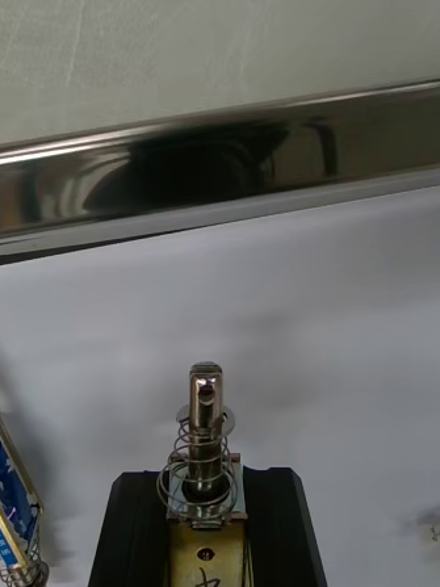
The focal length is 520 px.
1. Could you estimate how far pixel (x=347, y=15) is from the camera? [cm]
8.8
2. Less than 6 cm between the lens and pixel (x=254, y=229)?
no
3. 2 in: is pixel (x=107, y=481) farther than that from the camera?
yes
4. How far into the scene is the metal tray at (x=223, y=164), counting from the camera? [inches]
2.6
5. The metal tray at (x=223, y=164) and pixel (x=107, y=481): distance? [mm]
88
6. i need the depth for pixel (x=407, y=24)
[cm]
9.0
